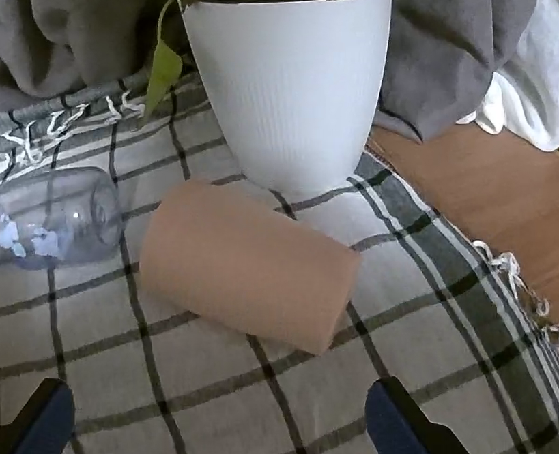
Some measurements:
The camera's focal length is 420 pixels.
Prompt: I want to know how far the spot at column 192, row 412 is from the camera.
Response: 213 millimeters

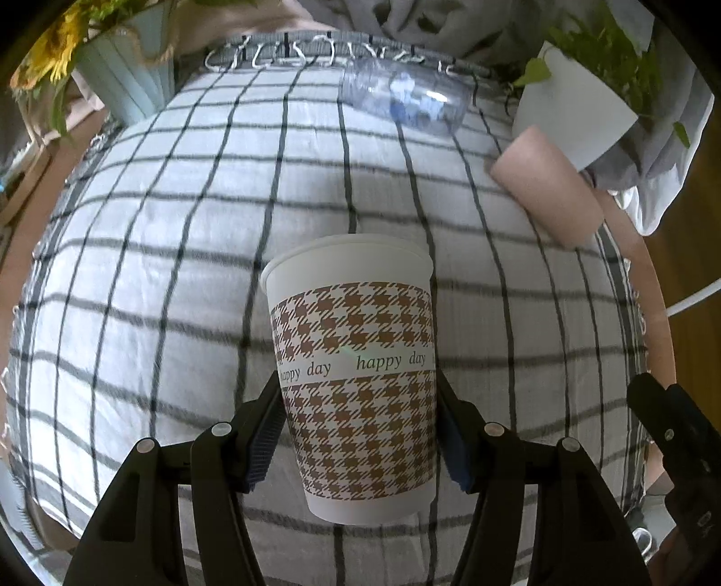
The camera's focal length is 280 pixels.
Prompt: I want to know how far the spot at column 390, row 493 is from the camera.
Response: 72 millimeters

